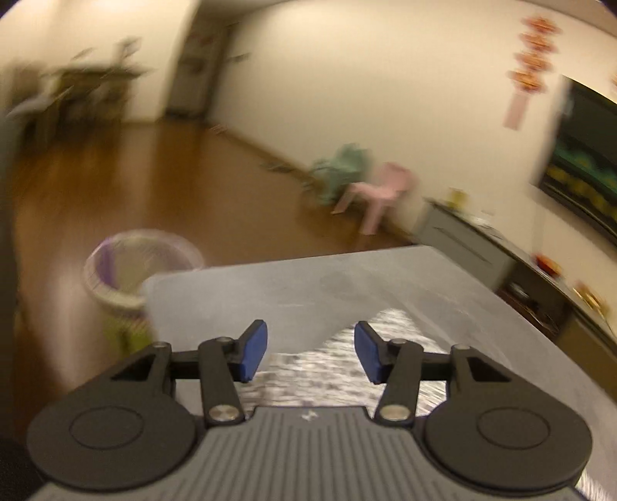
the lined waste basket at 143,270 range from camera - 0.78 meters
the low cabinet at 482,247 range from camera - 1.39 meters
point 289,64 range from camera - 2.68 meters
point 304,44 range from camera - 2.48 meters
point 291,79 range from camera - 2.69 meters
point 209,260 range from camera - 1.36 meters
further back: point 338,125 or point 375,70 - Point 338,125
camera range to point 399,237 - 2.14 meters
